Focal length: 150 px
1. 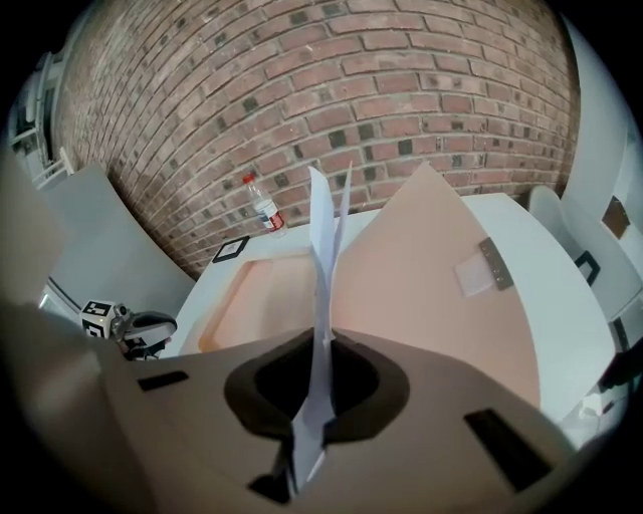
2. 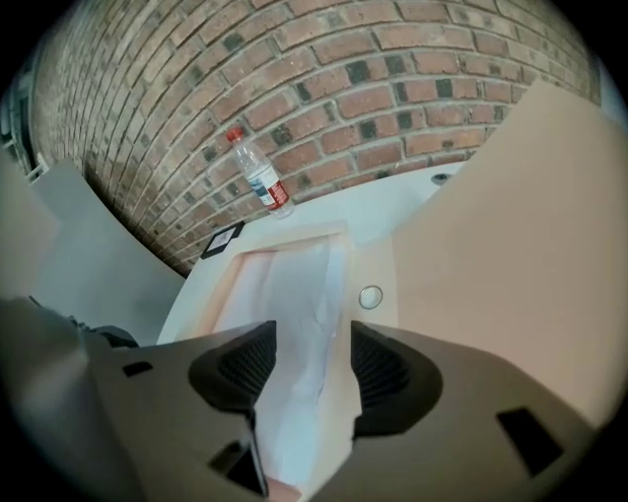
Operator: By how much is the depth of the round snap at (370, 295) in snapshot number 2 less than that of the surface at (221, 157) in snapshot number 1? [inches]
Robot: 8 in
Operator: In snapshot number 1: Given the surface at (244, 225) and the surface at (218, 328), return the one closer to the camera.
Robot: the surface at (218, 328)
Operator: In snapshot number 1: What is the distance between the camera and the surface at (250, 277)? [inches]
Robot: 15 in
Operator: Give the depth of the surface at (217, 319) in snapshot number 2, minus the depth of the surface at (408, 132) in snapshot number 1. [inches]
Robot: -4 in
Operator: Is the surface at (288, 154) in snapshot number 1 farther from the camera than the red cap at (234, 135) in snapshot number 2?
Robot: yep
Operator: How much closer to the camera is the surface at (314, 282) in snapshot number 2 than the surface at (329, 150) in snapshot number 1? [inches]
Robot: 6 in
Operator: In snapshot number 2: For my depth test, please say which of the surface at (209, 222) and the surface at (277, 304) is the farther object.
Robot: the surface at (209, 222)
